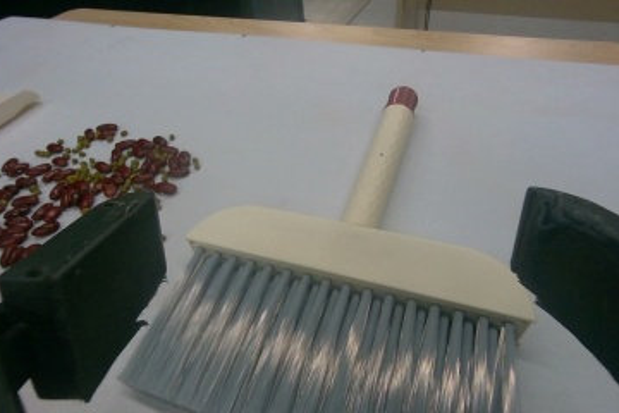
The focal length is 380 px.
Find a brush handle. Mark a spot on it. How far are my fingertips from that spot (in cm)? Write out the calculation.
Where the fingertips would meet: pixel (340, 228), depth: about 11.2 cm
Brush handle: pixel (365, 203), depth: about 19.9 cm
Ahead = object depth - fingertip depth = 19.9 - 11.2 = 8.7 cm
Right of the fingertips: about 2.0 cm
Down from the fingertips: about -0.8 cm
Distance = sqrt(ahead^2 + right^2 + down^2) = sqrt(8.7^2 + 2.0^2 + (-0.8)^2) = 9.0 cm
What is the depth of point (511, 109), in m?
0.28
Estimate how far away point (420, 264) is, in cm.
16.7
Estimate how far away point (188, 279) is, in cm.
18.7
